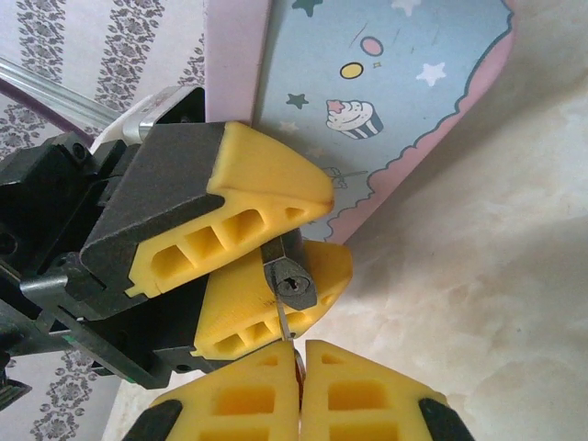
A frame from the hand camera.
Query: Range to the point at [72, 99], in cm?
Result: Approximately 76.2 cm
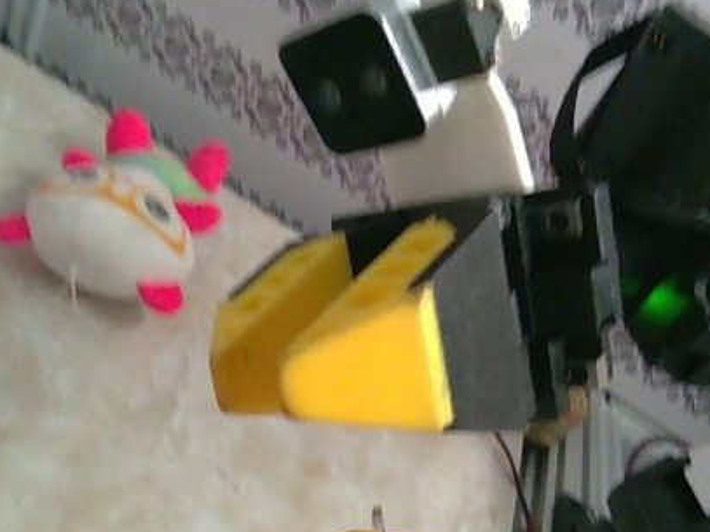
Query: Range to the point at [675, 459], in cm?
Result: Approximately 47.2 cm
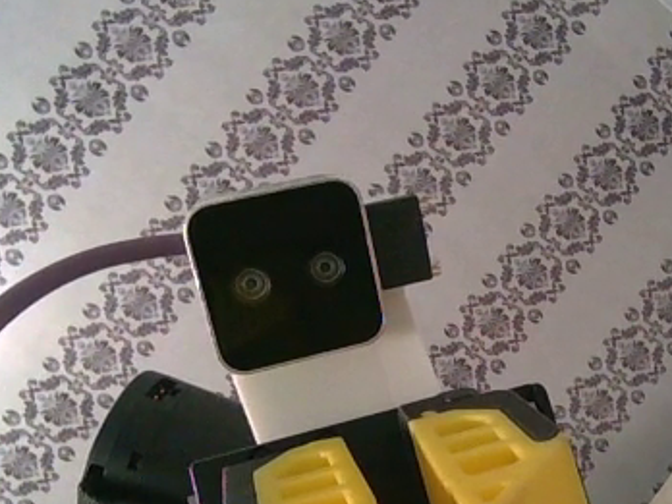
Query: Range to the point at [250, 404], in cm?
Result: Approximately 19.3 cm
